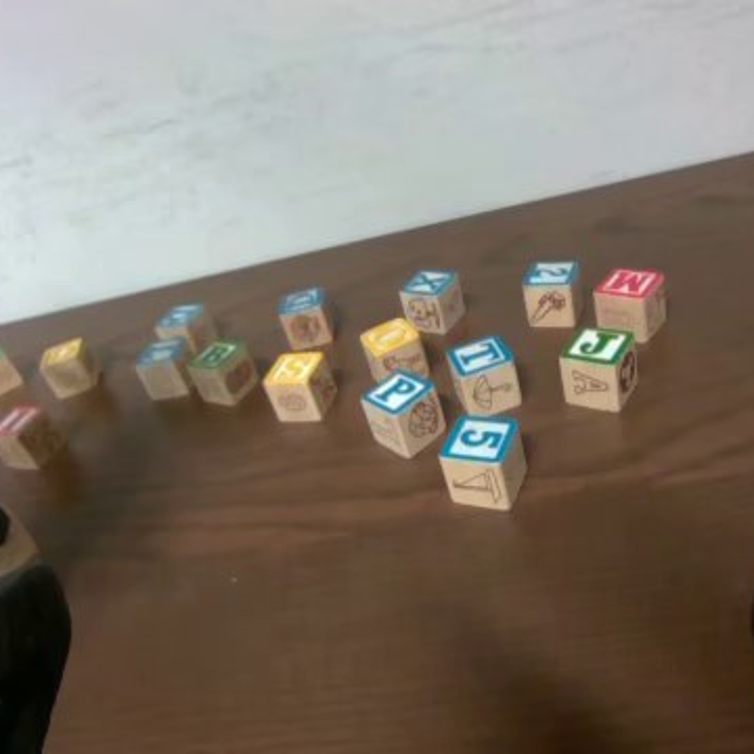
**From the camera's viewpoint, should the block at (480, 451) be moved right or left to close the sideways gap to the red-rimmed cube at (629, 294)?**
right

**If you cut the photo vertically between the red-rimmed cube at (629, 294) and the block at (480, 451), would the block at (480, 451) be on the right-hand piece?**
no

